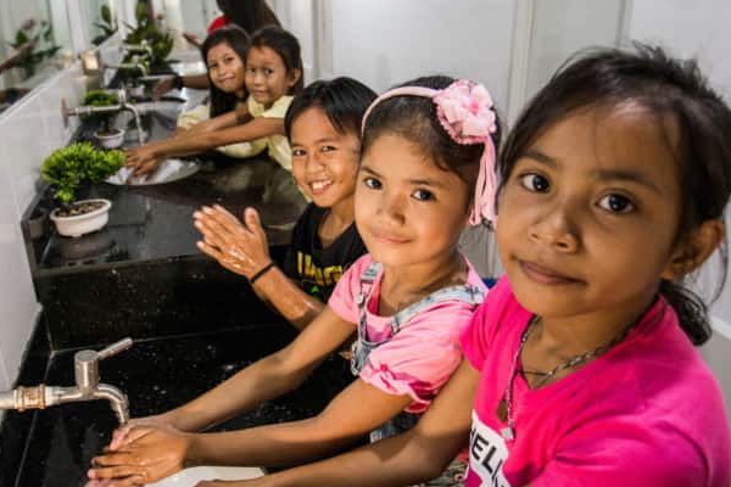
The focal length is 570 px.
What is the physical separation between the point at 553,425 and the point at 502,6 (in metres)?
2.56

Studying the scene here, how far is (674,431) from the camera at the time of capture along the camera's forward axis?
0.52 m

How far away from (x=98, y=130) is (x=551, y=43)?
1.93 metres

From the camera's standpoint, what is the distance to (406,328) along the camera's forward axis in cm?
84

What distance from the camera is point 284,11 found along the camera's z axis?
1080 centimetres

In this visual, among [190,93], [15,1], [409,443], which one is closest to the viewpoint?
[409,443]

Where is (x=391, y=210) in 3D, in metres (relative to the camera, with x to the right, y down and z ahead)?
(0.03, -0.05, 0.81)

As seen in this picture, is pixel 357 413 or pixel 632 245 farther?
pixel 357 413

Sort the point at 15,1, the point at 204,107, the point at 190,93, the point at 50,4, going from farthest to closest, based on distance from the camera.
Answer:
the point at 190,93, the point at 204,107, the point at 50,4, the point at 15,1

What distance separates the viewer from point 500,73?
113 inches

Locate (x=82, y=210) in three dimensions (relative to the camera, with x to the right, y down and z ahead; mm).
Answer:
(-697, -82, 1308)

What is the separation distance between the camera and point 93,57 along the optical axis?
7.91 feet

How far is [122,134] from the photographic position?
2111 mm

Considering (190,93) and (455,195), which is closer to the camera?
(455,195)

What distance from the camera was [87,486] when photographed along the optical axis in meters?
0.82

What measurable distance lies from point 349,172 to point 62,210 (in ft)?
2.33

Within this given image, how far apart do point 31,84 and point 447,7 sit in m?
2.50

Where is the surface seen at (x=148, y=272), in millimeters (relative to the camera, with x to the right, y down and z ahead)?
(-484, 63, 1204)

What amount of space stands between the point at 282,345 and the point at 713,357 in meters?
1.26

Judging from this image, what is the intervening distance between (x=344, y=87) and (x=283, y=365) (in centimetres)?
57

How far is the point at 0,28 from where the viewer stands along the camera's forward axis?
128cm

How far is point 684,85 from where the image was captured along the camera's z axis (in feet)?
1.86

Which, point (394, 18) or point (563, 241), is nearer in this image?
point (563, 241)
